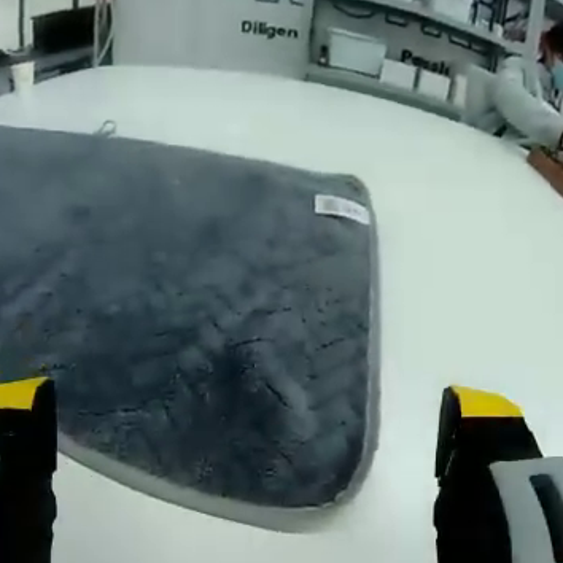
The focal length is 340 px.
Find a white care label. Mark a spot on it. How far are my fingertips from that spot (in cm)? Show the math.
Where the fingertips would meet: at (265, 372), depth ≈ 12.8 cm
White care label: at (326, 205), depth ≈ 30.8 cm
Forward = object depth - fingertip depth = 30.8 - 12.8 = 18.0 cm
Right of the fingertips ≈ 7.3 cm
Down from the fingertips ≈ -8.3 cm
Distance = √(forward² + right² + down²) = √(18.0² + 7.3² + (-8.3)²) = 21.1 cm
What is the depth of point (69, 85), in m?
0.804
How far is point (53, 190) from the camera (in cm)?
29.5
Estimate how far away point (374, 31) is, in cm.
211.2
